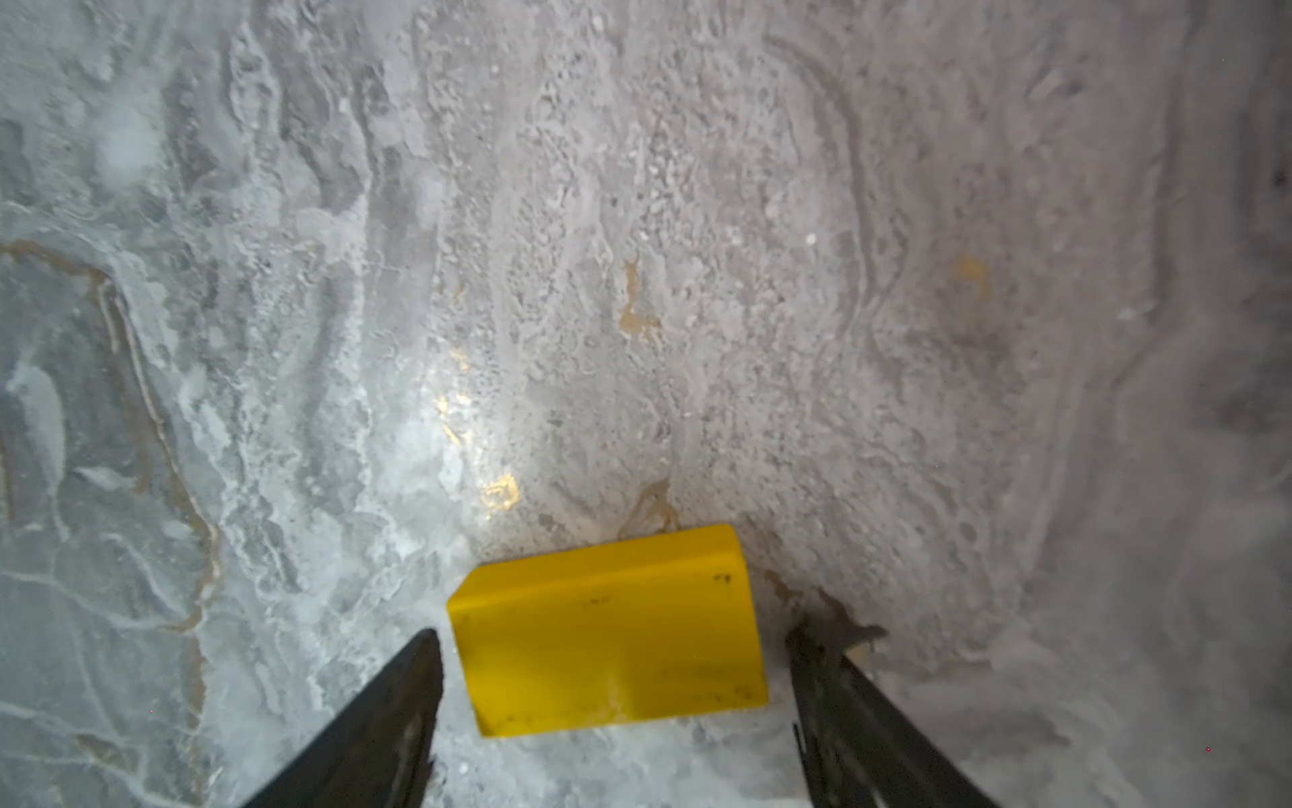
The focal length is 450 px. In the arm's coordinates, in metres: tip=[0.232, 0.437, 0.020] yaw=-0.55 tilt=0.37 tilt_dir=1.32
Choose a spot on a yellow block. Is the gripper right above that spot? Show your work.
Yellow block: pixel (599, 635)
Spot straight below the gripper: (623, 657)
Error right in the picture ≈ -0.004 m
Error up in the picture ≈ 0.010 m
Picture right, in the arm's axes = (cos(yaw), sin(yaw)) = (cos(-0.55), sin(-0.55)) = (0.853, -0.523)
Picture up, in the arm's axes = (-sin(yaw), cos(yaw)) = (0.523, 0.853)
Move = error right · picture right + error up · picture up = -0.004 · (0.853, -0.523) + 0.010 · (0.523, 0.853) = (0.002, 0.011) m
Target = tip + move = (0.232, 0.437) + (0.002, 0.011) = (0.234, 0.448) m
Length of the move = √(0.002² + 0.011²) = 0.011 m
Lined up (within 0.02 m)? 0.011 < 0.02, so yes
